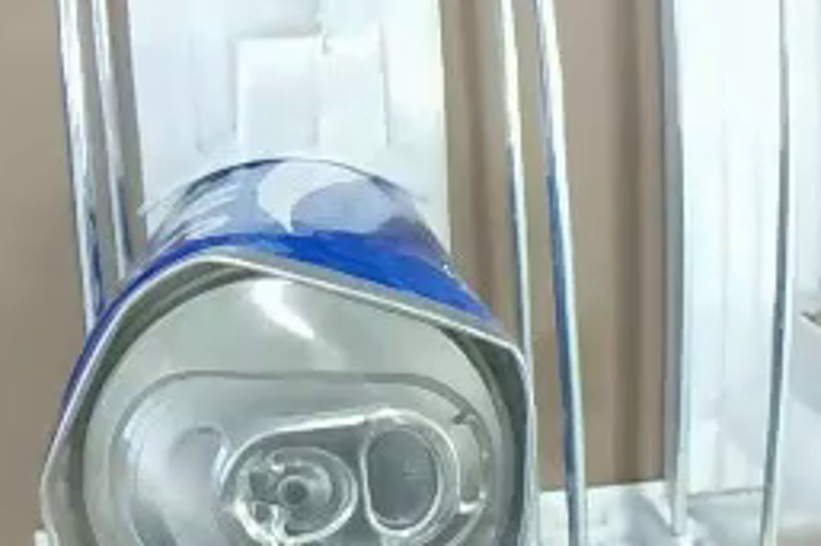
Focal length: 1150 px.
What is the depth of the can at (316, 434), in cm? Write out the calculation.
Actual size ≈ 5.0 cm
Opposite edges: (80, 361), (531, 502)
Size in pixels = √((531 − 80)² + (502 − 361)²) = 473 px
Distance from the camera = focal length × actual size ÷ size in pixels = 1150 × 5.0 ÷ 473 = 12.2 cm
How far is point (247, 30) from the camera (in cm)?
23.5
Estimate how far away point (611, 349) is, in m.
0.26
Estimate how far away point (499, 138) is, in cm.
24.7
